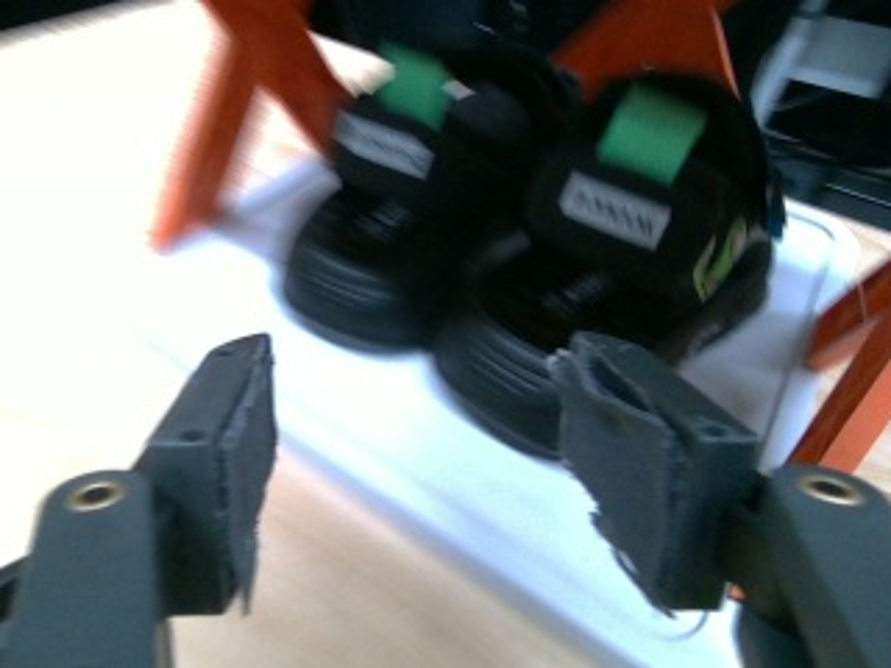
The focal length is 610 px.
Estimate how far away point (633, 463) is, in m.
0.079
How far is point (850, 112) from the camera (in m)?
1.551
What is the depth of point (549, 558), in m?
0.163
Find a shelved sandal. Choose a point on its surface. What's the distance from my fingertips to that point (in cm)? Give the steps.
Where the fingertips would meet: at (417, 368), depth ≈ 11.2 cm
Shelved sandal: at (639, 265), depth ≈ 16.8 cm
Forward = object depth - fingertip depth = 16.8 - 11.2 = 5.6 cm
Right of the fingertips ≈ 6.6 cm
Down from the fingertips ≈ -2.5 cm
Total distance = √(forward² + right² + down²) = √(5.6² + 6.6² + (-2.5)²) = 9.0 cm
